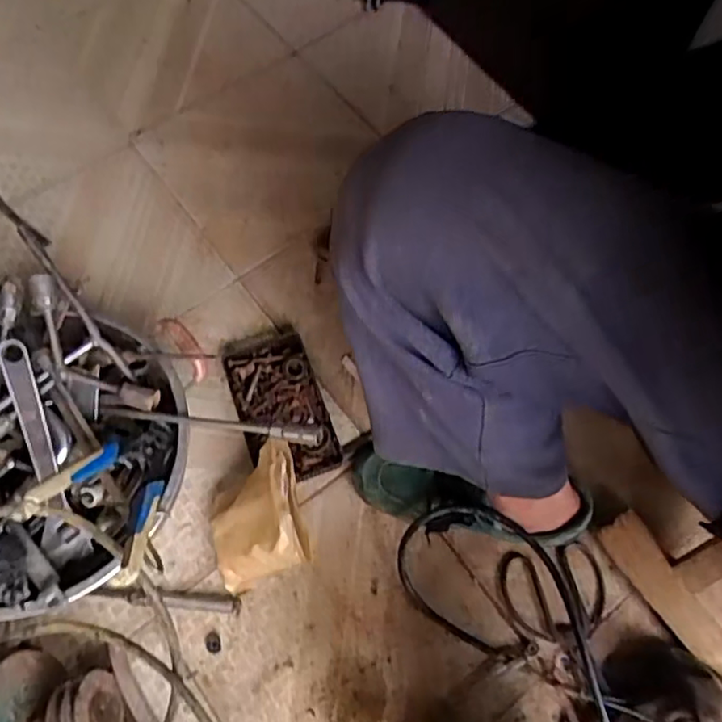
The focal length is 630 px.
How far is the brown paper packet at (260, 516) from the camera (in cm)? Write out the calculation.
Edge pixels: (267, 440), (294, 567)
Real size ≈ 13.6 cm
Size in the image = sqrt((294 - 267)^2 + (567 - 440)^2) = 130 px
Distance from the camera = focal length * real size / size in the image = 630 * 13.6 / 130 = 65.9 cm
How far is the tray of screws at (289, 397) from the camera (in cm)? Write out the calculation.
Edge pixels: (255, 335), (303, 481)
Real size ≈ 19.0 cm
Size in the image = sqrt((303 - 255)^2 + (481 - 335)^2) = 154 px
Distance from the camera = focal length * real size / size in the image = 630 * 19.0 / 154 = 77.7 cm
